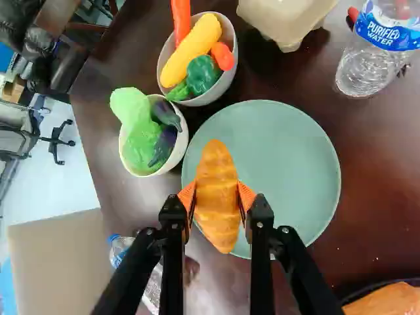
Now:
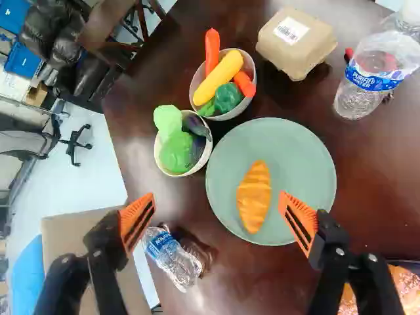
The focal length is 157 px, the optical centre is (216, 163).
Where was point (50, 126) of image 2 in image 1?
[29, 124]
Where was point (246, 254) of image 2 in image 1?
[231, 268]
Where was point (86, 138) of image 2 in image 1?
[69, 134]
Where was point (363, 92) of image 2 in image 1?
[380, 55]
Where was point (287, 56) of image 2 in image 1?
[276, 16]
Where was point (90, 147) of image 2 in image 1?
[73, 144]
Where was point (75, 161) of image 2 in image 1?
[59, 159]
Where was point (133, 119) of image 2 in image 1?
[101, 109]
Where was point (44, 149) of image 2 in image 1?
[23, 148]
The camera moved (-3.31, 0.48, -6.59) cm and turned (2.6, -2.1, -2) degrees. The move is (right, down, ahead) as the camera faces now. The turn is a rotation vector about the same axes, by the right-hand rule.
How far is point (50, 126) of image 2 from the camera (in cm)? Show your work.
Same point in image 1: (29, 124)
Lens distortion: too large to triangulate
Depth by eye: about 198.5 cm
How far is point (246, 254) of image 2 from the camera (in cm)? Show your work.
Same point in image 1: (231, 268)
Lens distortion: small
Without the rotation = (231, 268) rotated by (-2.6, 2.1, 2) degrees = (233, 280)
Parallax in y = 280 - 254 = 26 px
Pixels from centre = 280 - 163 = 117 px
Depth = (focal length * move down - pixels from centre * move ahead) / parallax = (157 * 0.48 - 117 * (-6.59)) / 26 = (75.36 - (-771.03)) / 26 = 846.39 / 26 = 32.6 cm
